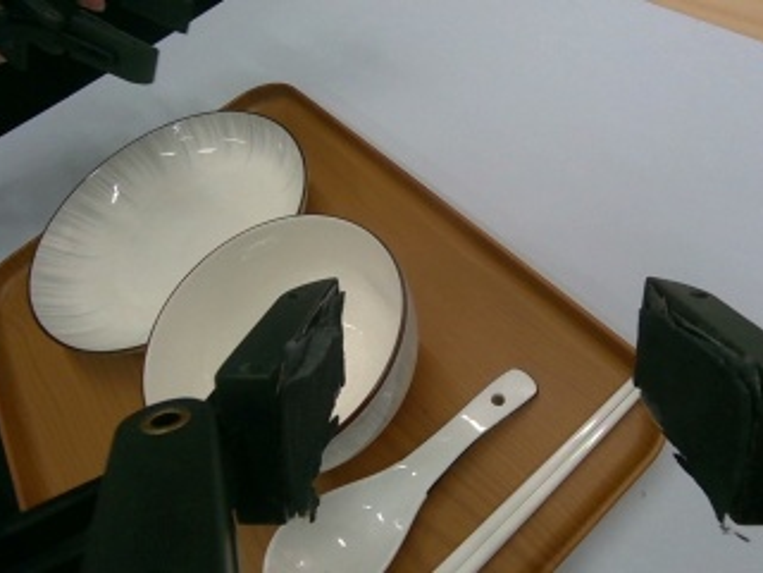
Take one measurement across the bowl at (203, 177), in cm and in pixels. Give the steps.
Real size ≈ 18.3 cm
Edge pixels: (41, 321), (277, 124)
Apparent size = √((277 − 41)² + (321 − 124)²) = 307 px
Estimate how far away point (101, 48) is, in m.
0.273
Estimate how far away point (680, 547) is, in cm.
19.9
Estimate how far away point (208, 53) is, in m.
0.466
